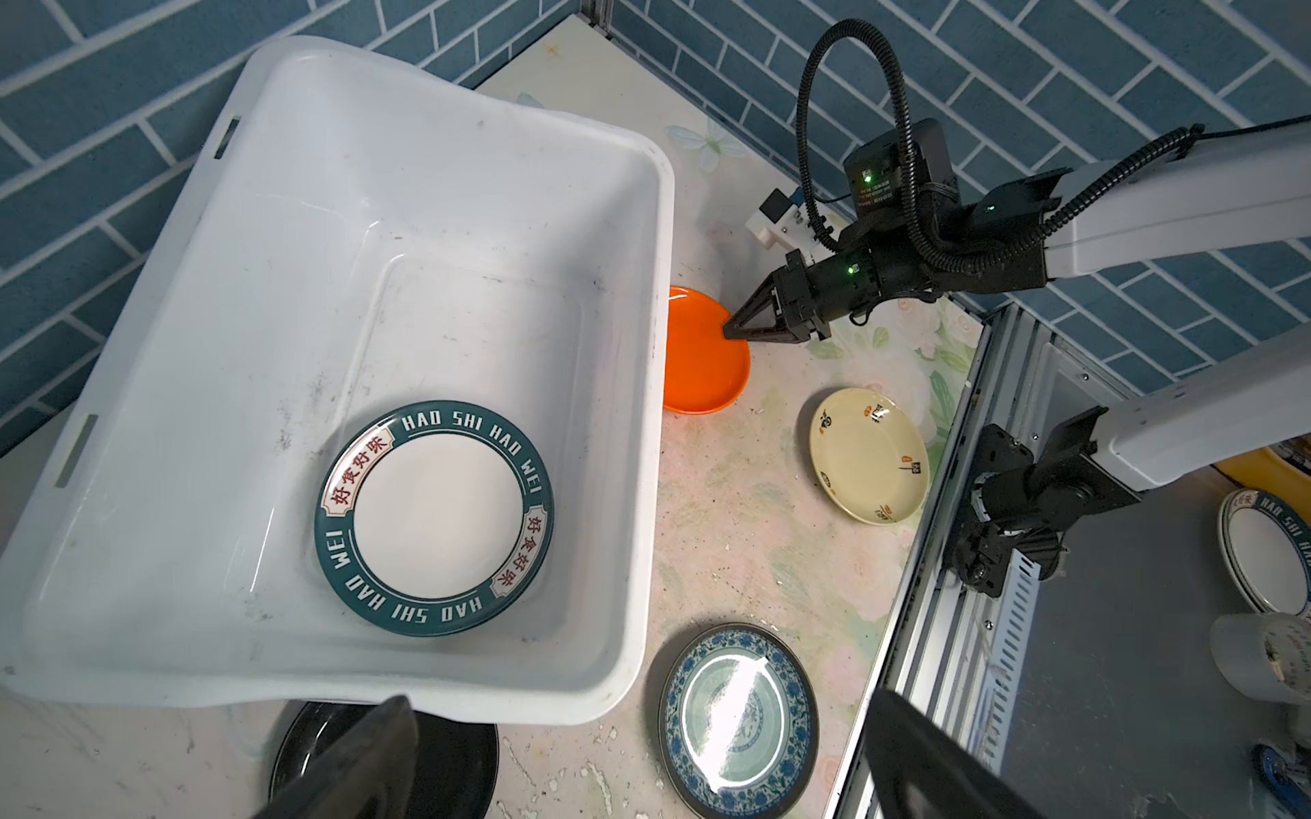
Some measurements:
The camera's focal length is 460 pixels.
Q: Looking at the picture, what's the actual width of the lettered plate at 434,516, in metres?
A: 0.180 m
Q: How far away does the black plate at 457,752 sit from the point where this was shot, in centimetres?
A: 35.0 cm
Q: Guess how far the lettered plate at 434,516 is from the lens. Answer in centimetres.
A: 39.2 cm
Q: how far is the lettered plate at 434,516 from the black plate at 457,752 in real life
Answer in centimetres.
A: 17.1 cm
